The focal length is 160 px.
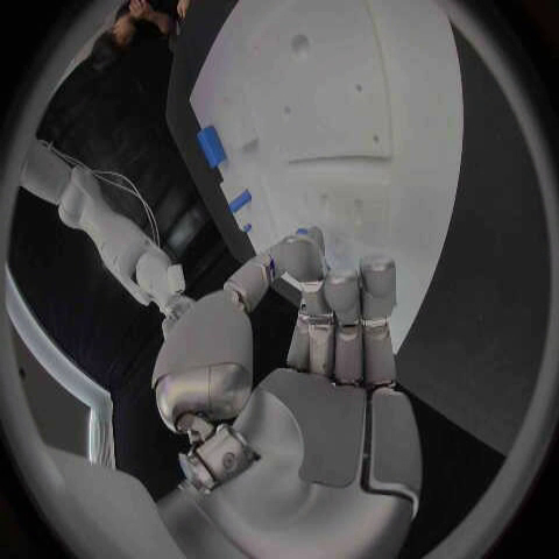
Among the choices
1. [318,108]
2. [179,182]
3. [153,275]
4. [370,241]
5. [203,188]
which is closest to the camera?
[318,108]

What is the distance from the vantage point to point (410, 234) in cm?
11.0

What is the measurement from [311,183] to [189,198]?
106.1 cm

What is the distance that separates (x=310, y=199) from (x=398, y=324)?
0.18 meters

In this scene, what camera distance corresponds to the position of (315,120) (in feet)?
0.35

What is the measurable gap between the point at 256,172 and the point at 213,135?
11.3 centimetres

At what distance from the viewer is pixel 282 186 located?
0.20m

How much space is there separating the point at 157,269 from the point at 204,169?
26.9 cm

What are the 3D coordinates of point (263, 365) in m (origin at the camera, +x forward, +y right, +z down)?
(0.722, -0.085, 0.333)

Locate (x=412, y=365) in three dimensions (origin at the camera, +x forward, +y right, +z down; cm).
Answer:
(20.4, 23.1, 12.1)

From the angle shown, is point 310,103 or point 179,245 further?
point 179,245

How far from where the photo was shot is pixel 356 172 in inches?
4.56

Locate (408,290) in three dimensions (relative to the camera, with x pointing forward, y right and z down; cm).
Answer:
(14.3, 14.2, 1.0)

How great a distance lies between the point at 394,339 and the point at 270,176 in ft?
0.91

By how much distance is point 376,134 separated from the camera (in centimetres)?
8.1

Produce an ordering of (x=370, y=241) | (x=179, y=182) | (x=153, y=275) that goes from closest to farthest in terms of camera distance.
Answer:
1. (x=370, y=241)
2. (x=153, y=275)
3. (x=179, y=182)

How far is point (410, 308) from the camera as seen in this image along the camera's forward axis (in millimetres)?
152

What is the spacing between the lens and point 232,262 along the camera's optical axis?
48.92 inches

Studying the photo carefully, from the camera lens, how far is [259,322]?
85.4 centimetres

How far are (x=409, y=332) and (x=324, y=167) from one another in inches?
8.14

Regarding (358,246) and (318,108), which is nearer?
(318,108)

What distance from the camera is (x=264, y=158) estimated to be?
189mm

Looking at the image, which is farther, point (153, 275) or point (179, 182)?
point (179, 182)
